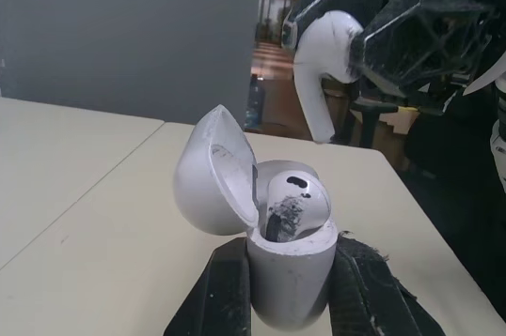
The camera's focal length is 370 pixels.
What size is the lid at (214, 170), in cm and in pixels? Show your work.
Physical size ≈ 3.0 cm
Edges: (212, 111), (217, 234)
Apparent size = √((217 - 212)² + (234 - 111)²) = 123 px
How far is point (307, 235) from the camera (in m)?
0.08
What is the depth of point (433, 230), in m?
0.43
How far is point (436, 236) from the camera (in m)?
0.42
